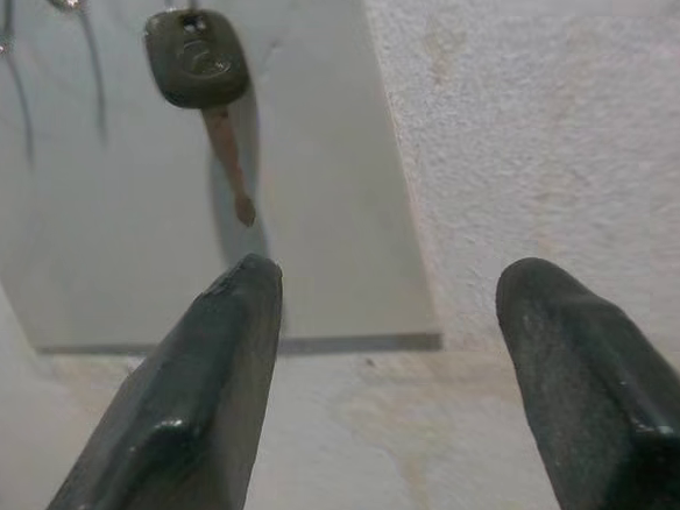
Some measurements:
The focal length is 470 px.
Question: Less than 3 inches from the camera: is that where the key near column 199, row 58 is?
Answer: No.

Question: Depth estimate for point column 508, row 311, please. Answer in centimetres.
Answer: 9.5 centimetres.

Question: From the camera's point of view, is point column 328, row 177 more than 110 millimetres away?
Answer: Yes.

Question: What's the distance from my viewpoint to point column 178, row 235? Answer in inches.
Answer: 8.2 inches.

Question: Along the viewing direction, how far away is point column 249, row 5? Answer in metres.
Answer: 0.163 metres.

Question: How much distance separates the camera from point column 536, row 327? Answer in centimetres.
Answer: 8.0 centimetres.

